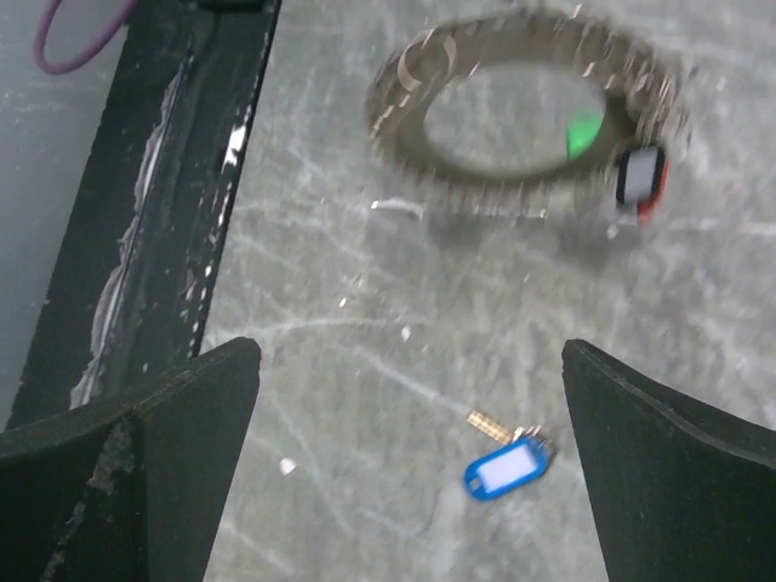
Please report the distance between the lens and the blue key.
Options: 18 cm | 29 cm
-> 29 cm
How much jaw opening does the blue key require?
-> 2 cm.
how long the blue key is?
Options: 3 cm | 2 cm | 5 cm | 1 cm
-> 5 cm
